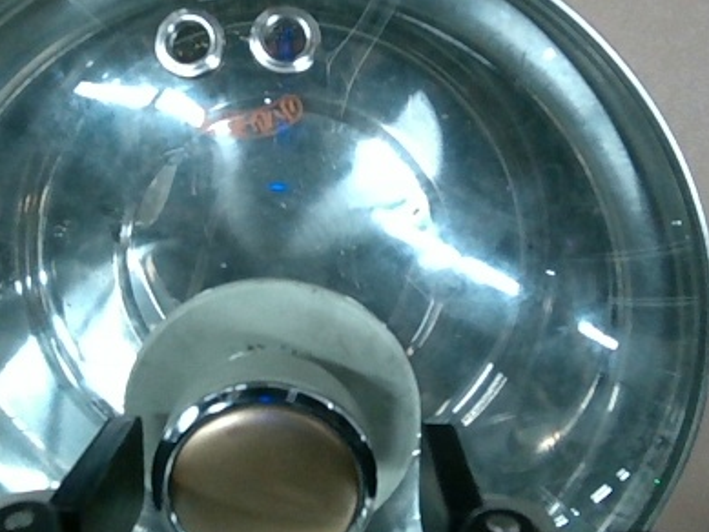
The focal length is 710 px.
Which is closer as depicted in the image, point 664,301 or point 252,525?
point 252,525

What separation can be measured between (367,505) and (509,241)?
89mm

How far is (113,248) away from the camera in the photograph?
205 millimetres

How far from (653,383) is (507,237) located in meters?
0.056

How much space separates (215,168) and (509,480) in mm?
124

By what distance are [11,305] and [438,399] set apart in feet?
0.420

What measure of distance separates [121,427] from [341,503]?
0.049 meters

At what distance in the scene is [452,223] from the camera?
0.204 meters

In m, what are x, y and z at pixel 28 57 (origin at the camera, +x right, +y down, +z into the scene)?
(-0.083, -0.053, 0.172)

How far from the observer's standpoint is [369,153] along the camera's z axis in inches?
7.77

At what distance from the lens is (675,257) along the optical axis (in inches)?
7.46

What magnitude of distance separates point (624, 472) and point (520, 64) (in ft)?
0.387

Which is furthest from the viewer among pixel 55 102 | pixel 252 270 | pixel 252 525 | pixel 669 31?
pixel 669 31

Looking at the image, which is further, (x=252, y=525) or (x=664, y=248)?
(x=664, y=248)

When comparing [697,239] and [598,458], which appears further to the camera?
[598,458]

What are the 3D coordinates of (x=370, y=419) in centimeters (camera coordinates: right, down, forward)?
(0.4, 3.5, 16.6)

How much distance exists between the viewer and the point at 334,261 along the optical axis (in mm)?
205

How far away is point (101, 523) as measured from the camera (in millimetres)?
130

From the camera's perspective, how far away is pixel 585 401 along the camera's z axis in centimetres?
20.8

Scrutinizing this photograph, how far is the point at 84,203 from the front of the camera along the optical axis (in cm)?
20.0

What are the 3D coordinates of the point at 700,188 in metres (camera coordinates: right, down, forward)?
(0.160, -0.036, 0.331)

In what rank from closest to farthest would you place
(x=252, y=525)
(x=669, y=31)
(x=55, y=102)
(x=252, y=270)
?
(x=252, y=525), (x=55, y=102), (x=252, y=270), (x=669, y=31)

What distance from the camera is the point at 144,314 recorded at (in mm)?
209
